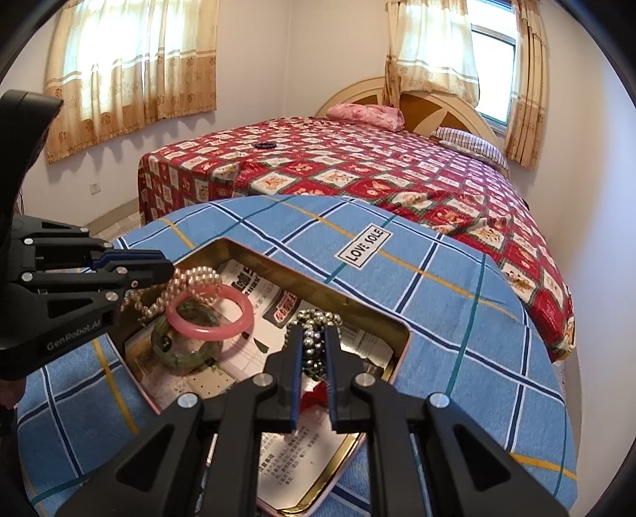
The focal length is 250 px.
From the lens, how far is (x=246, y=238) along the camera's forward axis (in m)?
0.29

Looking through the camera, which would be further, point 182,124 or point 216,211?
point 182,124

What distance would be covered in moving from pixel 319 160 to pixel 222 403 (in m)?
0.61

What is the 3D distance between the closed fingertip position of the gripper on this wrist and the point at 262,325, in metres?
0.09

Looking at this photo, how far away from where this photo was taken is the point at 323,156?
0.62m

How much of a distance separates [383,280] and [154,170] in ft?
3.24

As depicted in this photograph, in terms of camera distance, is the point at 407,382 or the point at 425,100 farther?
the point at 425,100

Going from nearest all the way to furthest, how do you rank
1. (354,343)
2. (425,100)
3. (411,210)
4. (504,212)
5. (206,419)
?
(206,419) → (354,343) → (411,210) → (504,212) → (425,100)

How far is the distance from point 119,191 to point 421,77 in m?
2.59

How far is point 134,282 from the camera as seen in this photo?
0.12 meters

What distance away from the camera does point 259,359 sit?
17.9 centimetres

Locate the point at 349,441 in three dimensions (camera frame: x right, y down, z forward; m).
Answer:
(0.025, 0.111, 0.129)

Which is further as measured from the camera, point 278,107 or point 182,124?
point 278,107

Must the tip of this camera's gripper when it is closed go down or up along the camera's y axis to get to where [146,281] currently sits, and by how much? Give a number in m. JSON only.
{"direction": "up", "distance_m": 0.030}

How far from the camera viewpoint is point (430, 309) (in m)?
0.22

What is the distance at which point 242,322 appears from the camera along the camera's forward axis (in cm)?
18.3

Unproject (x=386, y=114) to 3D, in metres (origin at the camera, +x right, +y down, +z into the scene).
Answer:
(0.575, -1.186, 1.508)

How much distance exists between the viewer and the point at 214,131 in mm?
1844

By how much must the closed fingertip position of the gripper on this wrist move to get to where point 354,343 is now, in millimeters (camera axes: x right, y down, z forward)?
(35, 23, 64)

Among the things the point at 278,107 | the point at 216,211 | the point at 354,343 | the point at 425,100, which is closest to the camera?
the point at 354,343

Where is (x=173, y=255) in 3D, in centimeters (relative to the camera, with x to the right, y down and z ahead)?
(-16.5, -1.9, 26.1)

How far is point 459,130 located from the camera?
138.1 centimetres

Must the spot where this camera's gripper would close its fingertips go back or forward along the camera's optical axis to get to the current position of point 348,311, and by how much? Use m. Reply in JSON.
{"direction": "forward", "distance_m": 0.058}

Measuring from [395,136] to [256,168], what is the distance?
4.092 feet

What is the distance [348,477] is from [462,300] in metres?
0.21

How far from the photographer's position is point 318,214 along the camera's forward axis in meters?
0.34

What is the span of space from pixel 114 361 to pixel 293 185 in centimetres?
43.6
